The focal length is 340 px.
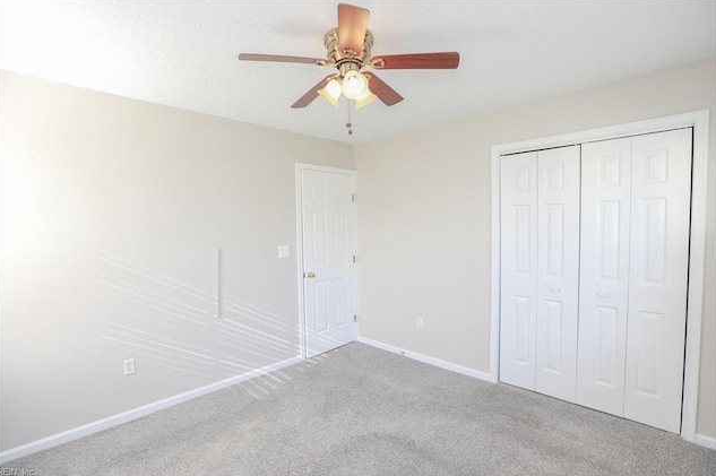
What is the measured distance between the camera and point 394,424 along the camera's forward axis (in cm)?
243

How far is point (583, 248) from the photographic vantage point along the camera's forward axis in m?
2.56

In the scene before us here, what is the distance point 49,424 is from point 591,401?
381 cm

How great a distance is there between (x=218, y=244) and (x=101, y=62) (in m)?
1.51

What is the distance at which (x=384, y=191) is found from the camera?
3.83 m

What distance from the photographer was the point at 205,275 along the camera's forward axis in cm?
291

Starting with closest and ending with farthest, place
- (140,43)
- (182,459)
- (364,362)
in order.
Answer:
(140,43), (182,459), (364,362)

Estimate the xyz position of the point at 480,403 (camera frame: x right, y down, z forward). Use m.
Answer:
(0.97, 1.31, 2.70)

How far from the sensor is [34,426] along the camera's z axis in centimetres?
218

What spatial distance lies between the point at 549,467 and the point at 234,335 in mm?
2540

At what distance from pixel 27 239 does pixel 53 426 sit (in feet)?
4.11

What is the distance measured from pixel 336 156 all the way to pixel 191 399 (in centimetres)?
278

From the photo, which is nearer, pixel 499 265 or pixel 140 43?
pixel 140 43

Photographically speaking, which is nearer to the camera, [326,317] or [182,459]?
[182,459]

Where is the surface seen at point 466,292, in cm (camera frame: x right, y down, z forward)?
(102, 51, 319)

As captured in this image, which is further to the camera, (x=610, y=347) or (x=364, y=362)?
(x=364, y=362)

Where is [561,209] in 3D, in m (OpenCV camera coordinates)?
(1.59, -0.22, 2.64)

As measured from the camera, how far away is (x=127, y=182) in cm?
252

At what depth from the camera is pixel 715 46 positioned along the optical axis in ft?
6.30

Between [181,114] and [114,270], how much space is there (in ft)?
4.34

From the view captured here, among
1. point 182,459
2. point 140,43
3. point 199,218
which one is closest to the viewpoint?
point 140,43

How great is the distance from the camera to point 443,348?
3.37 meters

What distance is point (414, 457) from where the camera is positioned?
2.09 meters
